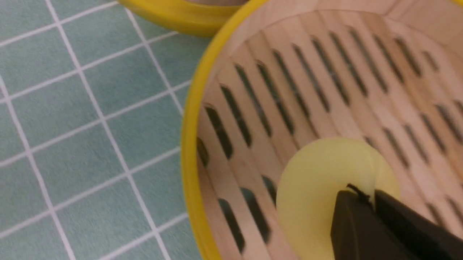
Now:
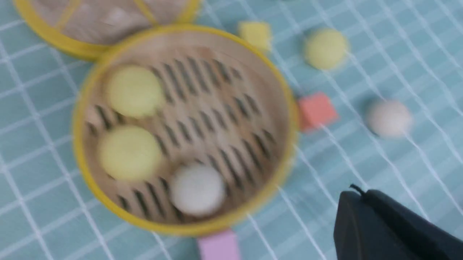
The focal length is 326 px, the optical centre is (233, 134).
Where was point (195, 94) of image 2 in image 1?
[365, 92]
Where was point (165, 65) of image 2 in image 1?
[312, 40]
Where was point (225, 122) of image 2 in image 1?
[417, 144]
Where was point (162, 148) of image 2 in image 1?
hidden
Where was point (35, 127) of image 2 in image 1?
[99, 137]
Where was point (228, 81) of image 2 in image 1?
[419, 72]
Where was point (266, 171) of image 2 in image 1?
out of view
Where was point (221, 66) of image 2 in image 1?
[405, 47]
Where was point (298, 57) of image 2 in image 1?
out of view
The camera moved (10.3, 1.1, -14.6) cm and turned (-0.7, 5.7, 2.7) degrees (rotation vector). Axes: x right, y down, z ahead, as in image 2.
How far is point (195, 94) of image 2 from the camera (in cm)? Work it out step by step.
Match in image 1: (365, 92)
Lens distortion: small
With the camera's turn undone = (365, 92) rotated by (0.7, -5.7, -2.7) degrees = (327, 84)
Disparity in x = 327 - 195 = 132 px
Pixels from centre = 327 - 233 = 94 px
Depth = (focal length * move right - pixels from centre * move ahead) / disparity = (326 * 10.3 - 94 * (-14.6)) / 132 = (3357.8 - (-1372.4)) / 132 = 4730.2 / 132 = 35.8 cm
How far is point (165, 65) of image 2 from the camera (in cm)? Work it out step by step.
Match in image 1: (312, 40)
Lens distortion: small
With the camera's turn undone = (312, 40) rotated by (0.7, -5.7, -2.7) degrees = (274, 35)
Disparity in x = 274 - 165 = 109 px
Pixels from centre = 274 - 233 = 41 px
Depth = (focal length * move right - pixels from centre * move ahead) / disparity = (326 * 10.3 - 41 * (-14.6)) / 109 = (3357.8 - (-598.6)) / 109 = 3956.4 / 109 = 36.3 cm
